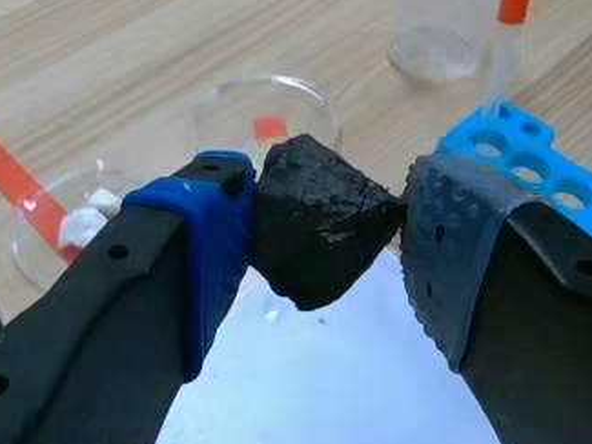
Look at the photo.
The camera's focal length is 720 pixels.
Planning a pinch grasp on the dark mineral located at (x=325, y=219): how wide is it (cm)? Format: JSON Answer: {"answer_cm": 2.7}
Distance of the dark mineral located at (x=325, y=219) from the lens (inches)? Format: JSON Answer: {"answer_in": 5.4}
